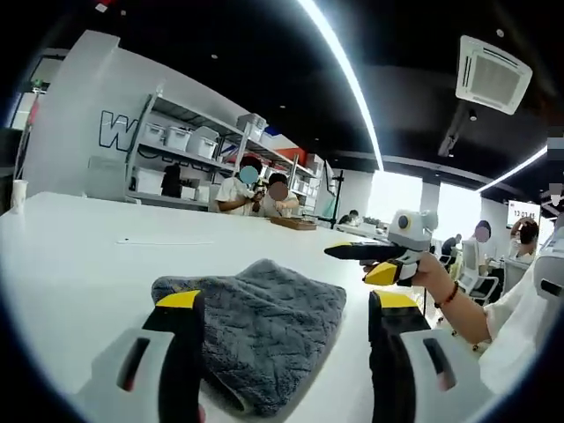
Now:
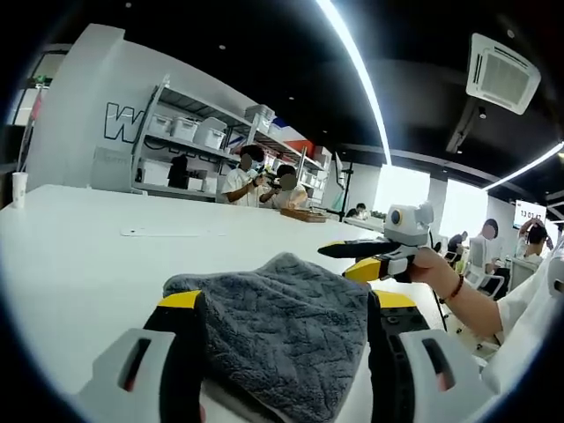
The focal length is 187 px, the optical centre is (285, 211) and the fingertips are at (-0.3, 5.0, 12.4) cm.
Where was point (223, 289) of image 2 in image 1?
[202, 290]
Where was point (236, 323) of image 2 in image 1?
[210, 318]
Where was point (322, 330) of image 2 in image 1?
[285, 327]
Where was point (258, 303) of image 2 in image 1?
[232, 302]
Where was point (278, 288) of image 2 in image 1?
[251, 291]
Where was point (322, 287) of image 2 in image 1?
[295, 291]
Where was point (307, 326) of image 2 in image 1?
[272, 324]
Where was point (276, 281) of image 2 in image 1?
[251, 285]
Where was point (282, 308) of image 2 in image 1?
[252, 308]
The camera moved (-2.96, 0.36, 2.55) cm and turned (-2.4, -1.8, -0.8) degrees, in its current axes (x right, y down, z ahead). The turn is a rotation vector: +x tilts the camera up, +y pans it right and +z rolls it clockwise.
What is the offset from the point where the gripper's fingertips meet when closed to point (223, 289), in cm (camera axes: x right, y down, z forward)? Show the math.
Match in image 1: (202, 290)
Lens distortion: too large to triangulate
Depth ~ 16.8 cm
Right of the camera ~ -6.2 cm
Down from the camera ~ 7.8 cm
From the fingertips = (right, down, depth) - fingertips = (-6.2, 7.8, 16.8) - (-0.3, 5.0, 12.4) = (-5.9, 2.8, 4.4) cm
Between the fingers? no
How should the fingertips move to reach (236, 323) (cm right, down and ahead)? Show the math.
Match in image 1: (210, 318)
Lens distortion: too large to triangulate
Depth ~ 13.0 cm
Right of the camera ~ -4.0 cm
Down from the camera ~ 9.2 cm
From the fingertips = (right, down, depth) - fingertips = (-4.0, 9.2, 13.0) - (-0.3, 5.0, 12.4) = (-3.7, 4.2, 0.6) cm
Between the fingers? no
